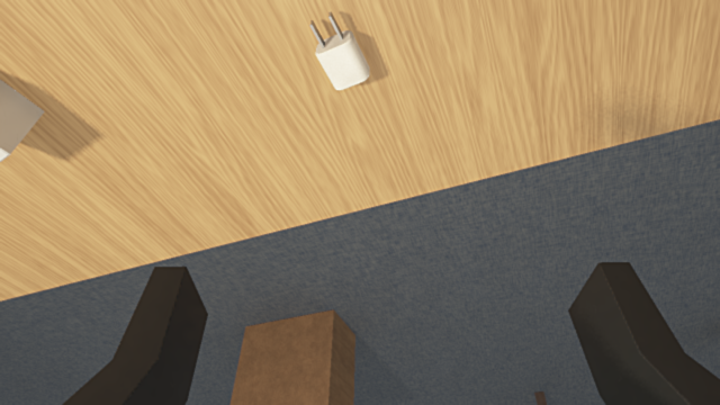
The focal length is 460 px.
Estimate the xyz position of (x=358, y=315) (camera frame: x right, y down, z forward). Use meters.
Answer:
(-0.007, 0.456, 1.857)

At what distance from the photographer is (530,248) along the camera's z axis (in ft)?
4.970

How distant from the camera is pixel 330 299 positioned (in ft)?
5.810

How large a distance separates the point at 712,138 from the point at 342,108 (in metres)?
1.240

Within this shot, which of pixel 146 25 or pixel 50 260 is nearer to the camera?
pixel 146 25

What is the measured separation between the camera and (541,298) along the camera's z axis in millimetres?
1743

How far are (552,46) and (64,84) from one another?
334 millimetres

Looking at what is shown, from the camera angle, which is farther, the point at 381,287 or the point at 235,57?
the point at 381,287

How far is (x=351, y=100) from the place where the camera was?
330 millimetres

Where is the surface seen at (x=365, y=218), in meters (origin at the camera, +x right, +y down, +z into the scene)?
(0.016, 0.050, 1.419)

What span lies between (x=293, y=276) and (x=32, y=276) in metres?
1.174

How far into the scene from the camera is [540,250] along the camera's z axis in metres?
1.523

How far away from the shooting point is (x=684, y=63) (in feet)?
1.000

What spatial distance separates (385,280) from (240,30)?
1.441 meters

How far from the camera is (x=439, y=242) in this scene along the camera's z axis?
1500 millimetres

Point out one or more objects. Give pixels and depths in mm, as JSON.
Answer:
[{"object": "charger", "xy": [341, 56], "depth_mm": 284}]

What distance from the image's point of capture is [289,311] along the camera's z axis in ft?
6.030
